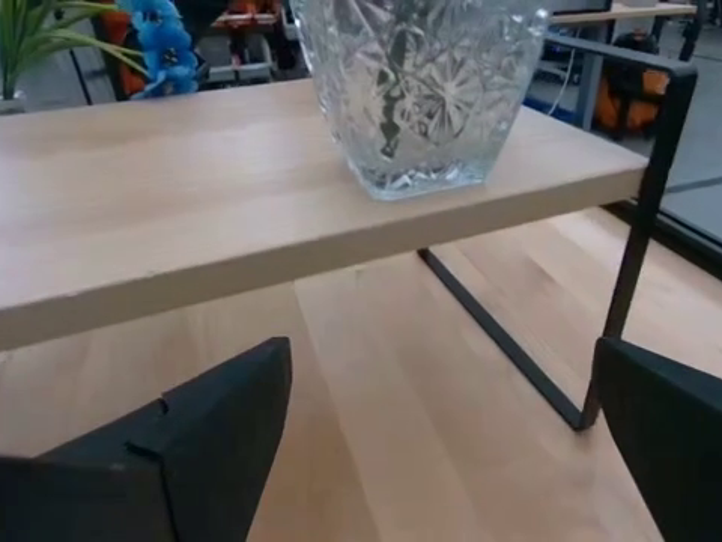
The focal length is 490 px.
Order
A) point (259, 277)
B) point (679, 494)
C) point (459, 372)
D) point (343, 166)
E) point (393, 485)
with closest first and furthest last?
point (679, 494) < point (259, 277) < point (343, 166) < point (393, 485) < point (459, 372)

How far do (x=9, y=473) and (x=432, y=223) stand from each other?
0.123m

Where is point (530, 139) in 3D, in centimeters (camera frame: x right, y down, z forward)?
(6.9, -5.4, 19.6)

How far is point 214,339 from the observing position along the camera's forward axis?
0.337m

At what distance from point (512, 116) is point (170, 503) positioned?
0.137 m

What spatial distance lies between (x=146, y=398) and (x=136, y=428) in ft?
0.832

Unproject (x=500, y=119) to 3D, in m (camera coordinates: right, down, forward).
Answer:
(0.043, -0.046, 0.147)

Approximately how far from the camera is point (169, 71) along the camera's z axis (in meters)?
0.281

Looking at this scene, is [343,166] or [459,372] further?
[459,372]

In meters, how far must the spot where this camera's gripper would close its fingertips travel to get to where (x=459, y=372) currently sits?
0.195

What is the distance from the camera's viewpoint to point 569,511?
0.215m

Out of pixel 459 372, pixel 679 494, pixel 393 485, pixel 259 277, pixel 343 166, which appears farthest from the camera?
pixel 459 372

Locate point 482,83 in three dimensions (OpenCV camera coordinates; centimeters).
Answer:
(3.4, -5.3, 13.6)

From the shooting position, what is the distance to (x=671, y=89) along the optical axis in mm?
157

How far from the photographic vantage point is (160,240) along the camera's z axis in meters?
0.144

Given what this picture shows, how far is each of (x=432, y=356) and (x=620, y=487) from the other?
12.6cm

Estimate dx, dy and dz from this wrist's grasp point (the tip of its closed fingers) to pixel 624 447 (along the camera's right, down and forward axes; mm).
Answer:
(33, 15, -17)

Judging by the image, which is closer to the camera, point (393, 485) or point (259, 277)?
point (259, 277)

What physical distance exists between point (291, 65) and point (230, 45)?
0.873 feet

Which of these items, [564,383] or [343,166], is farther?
[564,383]

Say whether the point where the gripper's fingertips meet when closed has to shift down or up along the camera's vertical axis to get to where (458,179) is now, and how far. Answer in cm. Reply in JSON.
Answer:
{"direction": "up", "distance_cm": 4.8}

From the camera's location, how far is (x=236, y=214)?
6.13 inches

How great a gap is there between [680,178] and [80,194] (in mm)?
2876

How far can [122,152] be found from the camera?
0.212 m

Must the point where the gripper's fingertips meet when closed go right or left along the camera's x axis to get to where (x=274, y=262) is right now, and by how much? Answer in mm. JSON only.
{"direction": "left", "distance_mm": 42}

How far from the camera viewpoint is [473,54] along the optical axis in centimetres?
13.1

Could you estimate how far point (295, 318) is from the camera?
1.147 ft
